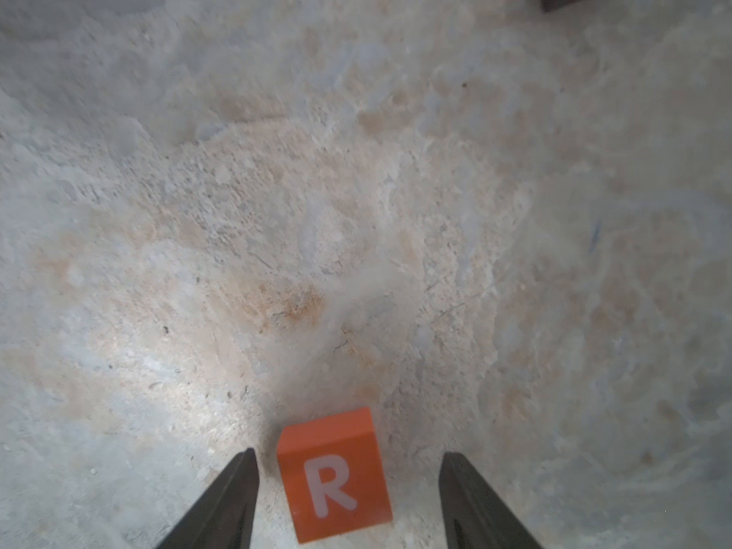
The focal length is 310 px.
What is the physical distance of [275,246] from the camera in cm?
10.2

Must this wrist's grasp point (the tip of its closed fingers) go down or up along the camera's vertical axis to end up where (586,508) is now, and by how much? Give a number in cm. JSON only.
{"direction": "down", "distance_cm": 2.7}

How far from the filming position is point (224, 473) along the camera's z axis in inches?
3.00

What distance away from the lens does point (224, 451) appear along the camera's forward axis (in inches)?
4.03

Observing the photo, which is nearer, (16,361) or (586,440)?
(16,361)

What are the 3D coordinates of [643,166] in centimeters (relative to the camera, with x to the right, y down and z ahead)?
(9.5, -3.4, 11.4)

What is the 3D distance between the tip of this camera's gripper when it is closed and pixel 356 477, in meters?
0.003

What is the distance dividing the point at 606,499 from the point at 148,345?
176mm

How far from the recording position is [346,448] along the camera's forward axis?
3.58 inches

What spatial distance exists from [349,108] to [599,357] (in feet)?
0.393

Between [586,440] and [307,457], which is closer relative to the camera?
[307,457]

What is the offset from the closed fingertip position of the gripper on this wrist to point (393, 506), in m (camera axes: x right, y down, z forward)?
(0.015, 0.024, 0.017)

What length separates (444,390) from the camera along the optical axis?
0.110 m

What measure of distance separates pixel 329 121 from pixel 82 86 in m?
0.078

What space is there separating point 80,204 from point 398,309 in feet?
0.357

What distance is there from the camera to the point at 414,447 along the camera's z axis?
0.359ft

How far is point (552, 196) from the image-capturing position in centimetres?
11.1

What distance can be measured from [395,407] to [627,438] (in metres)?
0.088

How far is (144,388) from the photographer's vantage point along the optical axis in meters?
0.099

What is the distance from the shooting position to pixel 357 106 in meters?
0.103

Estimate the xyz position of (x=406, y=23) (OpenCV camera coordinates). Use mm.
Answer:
(12, -75, 103)

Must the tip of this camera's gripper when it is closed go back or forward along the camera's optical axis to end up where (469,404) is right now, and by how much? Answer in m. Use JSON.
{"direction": "forward", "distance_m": 0.019}

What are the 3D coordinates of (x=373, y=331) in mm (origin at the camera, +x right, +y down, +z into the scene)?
(2, 19, 106)

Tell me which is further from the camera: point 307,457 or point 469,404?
point 469,404

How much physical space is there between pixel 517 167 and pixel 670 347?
8.4 centimetres
